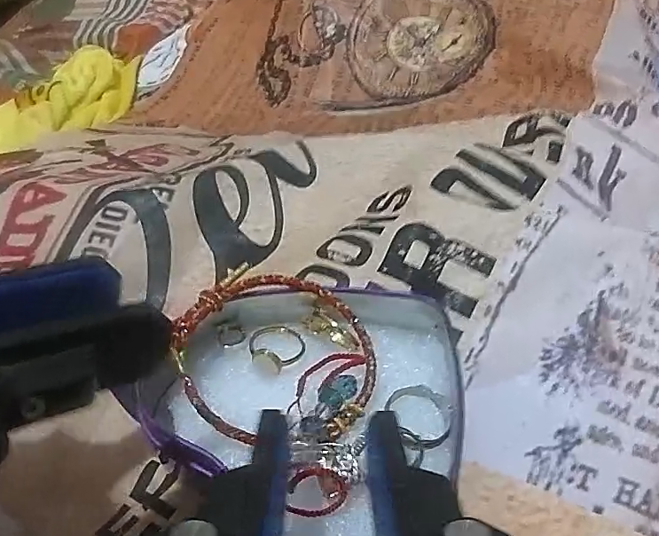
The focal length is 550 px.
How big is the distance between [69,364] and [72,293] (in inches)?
1.16

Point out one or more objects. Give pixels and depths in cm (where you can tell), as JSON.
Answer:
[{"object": "silver charm", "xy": [341, 463], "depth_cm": 14.6}, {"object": "red braided bangle", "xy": [275, 287]}, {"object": "newspaper-print bedspread", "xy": [647, 286], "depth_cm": 20.0}, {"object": "blue bead charm", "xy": [337, 392], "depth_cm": 16.3}, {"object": "small purple-edged tray", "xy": [430, 319], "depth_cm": 17.5}, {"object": "silver ring", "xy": [417, 410]}]

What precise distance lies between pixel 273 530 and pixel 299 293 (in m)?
0.105

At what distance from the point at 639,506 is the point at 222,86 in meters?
0.466

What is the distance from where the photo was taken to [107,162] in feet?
1.100

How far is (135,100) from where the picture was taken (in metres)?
0.534

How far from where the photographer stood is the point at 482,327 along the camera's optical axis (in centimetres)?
20.1

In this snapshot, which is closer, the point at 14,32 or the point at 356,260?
the point at 356,260

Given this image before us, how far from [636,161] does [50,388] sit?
30.3 centimetres

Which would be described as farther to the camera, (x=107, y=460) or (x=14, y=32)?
(x=14, y=32)

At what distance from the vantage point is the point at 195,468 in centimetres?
14.3

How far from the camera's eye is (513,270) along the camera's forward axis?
21.0 cm

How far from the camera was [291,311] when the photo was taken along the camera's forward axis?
0.178 meters

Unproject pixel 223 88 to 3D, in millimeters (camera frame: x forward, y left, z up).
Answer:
(485, 97, 168)

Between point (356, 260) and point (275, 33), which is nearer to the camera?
point (356, 260)

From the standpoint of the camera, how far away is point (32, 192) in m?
0.263

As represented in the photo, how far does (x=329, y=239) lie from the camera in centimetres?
23.2

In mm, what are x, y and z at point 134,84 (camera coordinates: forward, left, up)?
(543, 209, 200)
